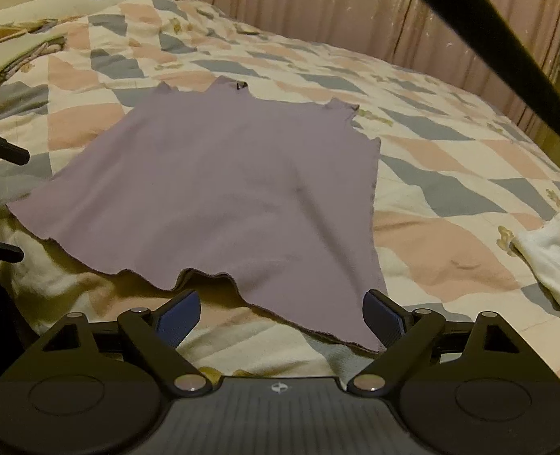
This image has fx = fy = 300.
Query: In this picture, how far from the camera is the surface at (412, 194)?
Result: approximately 33.5 centimetres
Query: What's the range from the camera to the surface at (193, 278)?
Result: approximately 20.8 centimetres
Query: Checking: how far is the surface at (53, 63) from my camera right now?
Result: approximately 44.0 centimetres
